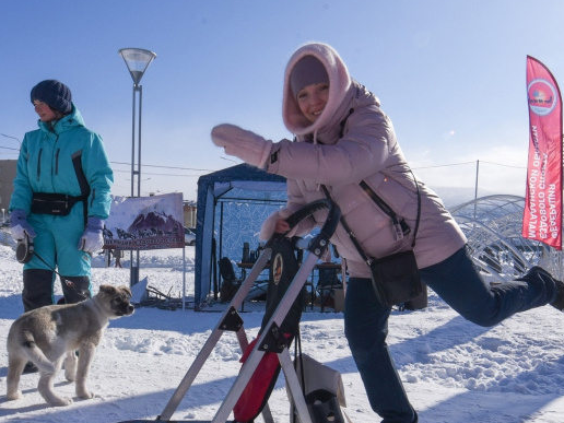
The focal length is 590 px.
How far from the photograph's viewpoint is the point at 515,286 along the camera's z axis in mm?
2795

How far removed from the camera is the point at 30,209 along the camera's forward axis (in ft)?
13.9

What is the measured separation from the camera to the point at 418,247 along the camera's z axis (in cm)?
252

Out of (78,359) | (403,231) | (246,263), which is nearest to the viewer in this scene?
(403,231)

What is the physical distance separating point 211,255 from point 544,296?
9.54 meters

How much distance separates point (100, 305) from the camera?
159 inches

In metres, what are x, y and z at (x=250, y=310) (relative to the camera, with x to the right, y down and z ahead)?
(-0.58, 1.90, 11.36)

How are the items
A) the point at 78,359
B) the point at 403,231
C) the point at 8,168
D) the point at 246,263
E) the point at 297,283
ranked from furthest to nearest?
the point at 8,168, the point at 246,263, the point at 78,359, the point at 403,231, the point at 297,283

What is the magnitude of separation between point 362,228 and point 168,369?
120 inches

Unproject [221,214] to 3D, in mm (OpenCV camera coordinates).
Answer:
(-1345, 73, 13307)

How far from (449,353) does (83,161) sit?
4.29 metres

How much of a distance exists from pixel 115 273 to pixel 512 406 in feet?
53.8

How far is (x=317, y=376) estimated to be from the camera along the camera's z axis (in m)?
2.21

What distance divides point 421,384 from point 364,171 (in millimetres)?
3135

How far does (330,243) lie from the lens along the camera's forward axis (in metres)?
2.30

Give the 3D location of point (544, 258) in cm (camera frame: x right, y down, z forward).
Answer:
(714, 127, 1575)

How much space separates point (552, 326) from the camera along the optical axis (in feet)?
24.7

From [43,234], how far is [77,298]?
511 millimetres

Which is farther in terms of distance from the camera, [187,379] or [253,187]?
[253,187]

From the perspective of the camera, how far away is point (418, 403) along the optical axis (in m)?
4.01

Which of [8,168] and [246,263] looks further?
[8,168]

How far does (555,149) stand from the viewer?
1158 centimetres

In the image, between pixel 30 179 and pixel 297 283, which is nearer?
pixel 297 283
